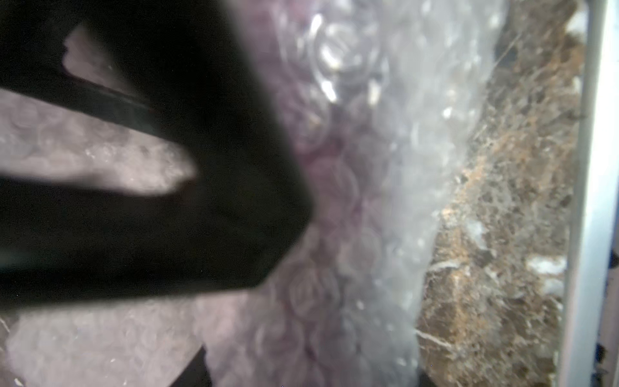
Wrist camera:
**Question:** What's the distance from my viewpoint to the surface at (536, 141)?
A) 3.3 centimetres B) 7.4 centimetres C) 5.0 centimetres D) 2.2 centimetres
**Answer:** B

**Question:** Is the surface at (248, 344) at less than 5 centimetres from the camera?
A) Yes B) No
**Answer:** B

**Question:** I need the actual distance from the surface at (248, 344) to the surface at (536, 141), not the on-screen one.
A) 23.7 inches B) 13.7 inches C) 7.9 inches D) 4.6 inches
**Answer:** D

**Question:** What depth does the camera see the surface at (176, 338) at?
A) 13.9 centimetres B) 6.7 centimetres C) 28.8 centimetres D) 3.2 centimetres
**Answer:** A

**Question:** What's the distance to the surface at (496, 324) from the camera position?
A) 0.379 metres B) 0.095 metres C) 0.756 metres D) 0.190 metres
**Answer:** B

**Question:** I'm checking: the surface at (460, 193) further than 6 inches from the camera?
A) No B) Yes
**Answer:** A

